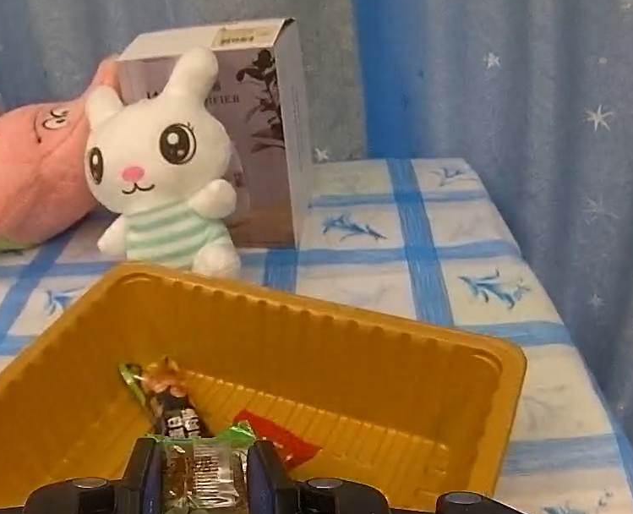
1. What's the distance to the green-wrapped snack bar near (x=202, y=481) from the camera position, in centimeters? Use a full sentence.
The camera depth at the green-wrapped snack bar near (x=202, y=481) is 12.6 centimetres.
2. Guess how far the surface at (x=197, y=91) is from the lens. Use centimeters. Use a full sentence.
The range from the camera to the surface at (x=197, y=91) is 46.4 centimetres.
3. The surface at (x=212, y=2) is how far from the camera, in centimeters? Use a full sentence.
In this image, the depth of the surface at (x=212, y=2) is roughly 63.9 centimetres.
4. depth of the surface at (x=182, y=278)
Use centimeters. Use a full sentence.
The z-distance from the camera to the surface at (x=182, y=278) is 40.2 centimetres.
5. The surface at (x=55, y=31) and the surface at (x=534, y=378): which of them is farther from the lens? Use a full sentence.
Seen from the camera, of the surface at (x=55, y=31) and the surface at (x=534, y=378) the further one is the surface at (x=55, y=31).
